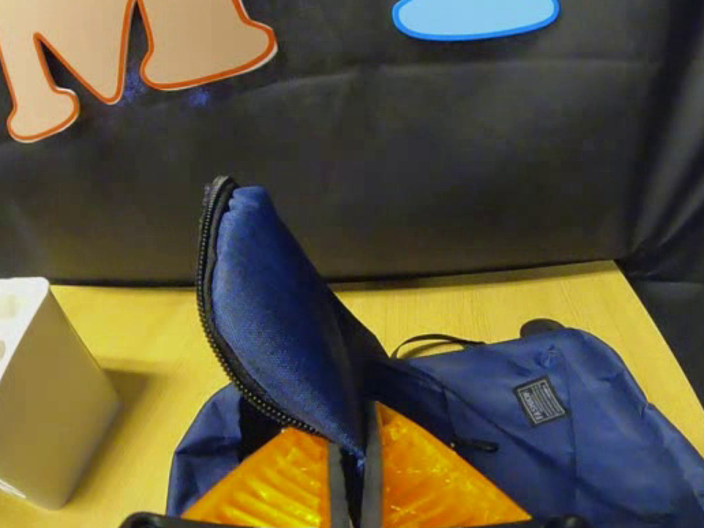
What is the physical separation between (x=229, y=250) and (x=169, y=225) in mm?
464

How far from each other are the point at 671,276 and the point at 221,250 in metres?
0.601

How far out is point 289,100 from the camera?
40.0 cm

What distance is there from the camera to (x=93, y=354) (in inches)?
20.93

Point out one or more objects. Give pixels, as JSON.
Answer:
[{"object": "blue schoolbag", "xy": [569, 434]}, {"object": "white bookshelf", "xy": [3, 392]}]

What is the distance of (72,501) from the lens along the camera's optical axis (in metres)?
0.321

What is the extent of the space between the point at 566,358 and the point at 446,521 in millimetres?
313

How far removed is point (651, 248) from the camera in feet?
1.565

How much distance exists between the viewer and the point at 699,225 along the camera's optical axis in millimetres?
427

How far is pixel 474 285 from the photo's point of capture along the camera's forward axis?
53.7cm

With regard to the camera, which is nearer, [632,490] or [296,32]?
[632,490]

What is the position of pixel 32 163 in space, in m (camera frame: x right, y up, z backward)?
(-0.445, 0.145, -0.471)

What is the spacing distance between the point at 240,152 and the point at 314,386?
38.7 centimetres

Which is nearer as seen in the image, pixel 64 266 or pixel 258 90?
pixel 258 90

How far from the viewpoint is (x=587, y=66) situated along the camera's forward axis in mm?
342

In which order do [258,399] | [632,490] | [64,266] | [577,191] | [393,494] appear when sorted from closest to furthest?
[393,494] → [258,399] → [632,490] → [577,191] → [64,266]

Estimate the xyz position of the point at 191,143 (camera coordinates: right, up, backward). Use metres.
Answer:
(-0.177, 0.146, -0.440)

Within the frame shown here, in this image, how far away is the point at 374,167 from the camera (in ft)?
1.461
